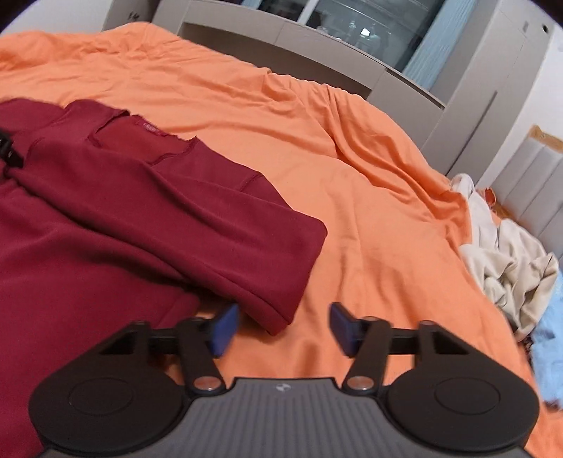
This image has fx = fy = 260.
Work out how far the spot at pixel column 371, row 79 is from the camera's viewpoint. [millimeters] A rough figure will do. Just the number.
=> 1333
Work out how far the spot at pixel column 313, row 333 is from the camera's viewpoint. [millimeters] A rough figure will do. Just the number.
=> 198
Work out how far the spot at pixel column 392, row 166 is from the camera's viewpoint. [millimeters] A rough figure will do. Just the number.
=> 624
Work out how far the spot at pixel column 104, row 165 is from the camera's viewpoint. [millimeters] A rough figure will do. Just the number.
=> 222
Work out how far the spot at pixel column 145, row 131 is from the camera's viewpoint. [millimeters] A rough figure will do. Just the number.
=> 315
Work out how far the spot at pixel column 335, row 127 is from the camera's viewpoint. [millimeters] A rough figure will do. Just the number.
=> 664
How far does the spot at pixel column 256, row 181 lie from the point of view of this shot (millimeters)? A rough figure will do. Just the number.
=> 306
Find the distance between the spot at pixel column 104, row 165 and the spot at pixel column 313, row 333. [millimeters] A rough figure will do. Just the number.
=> 267
